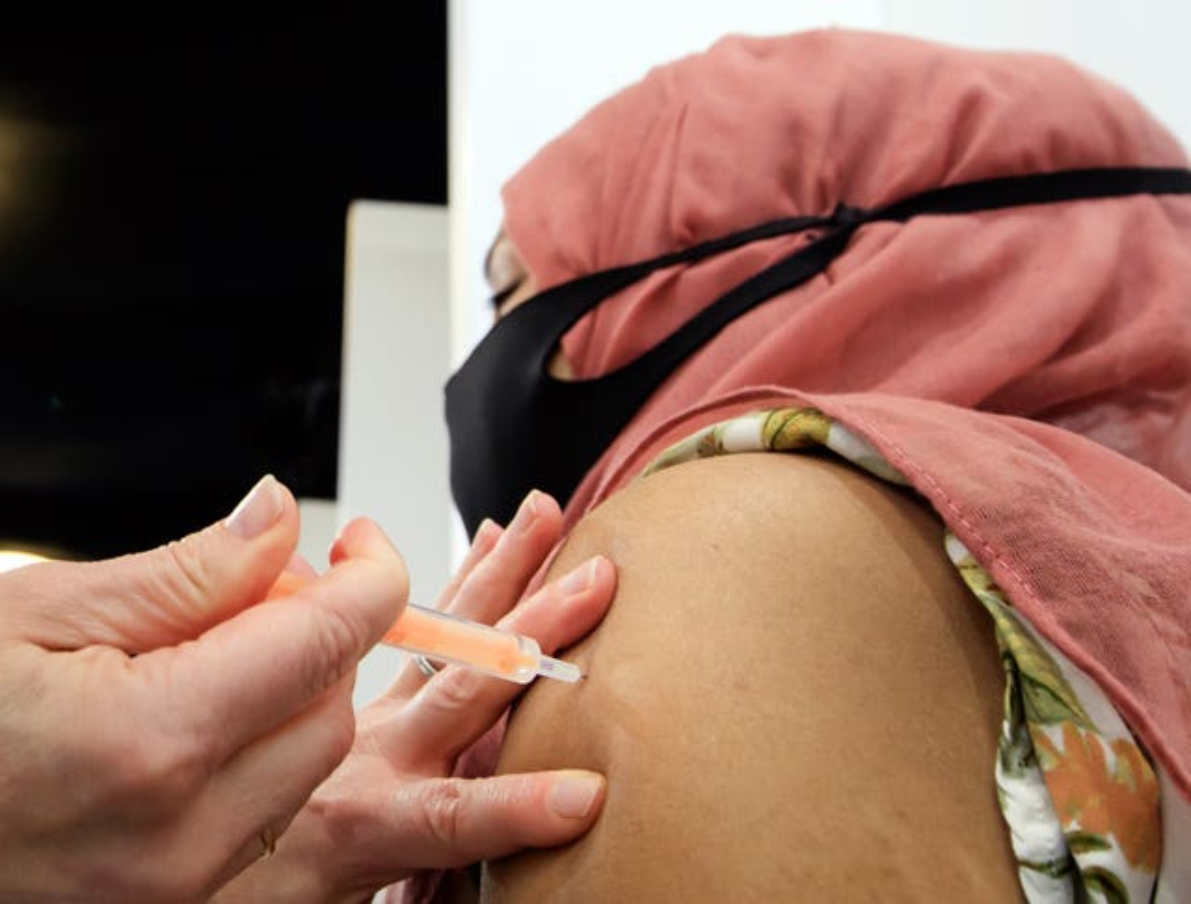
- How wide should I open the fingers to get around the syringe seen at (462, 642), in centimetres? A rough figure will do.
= 1
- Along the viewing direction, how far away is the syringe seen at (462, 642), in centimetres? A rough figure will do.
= 50
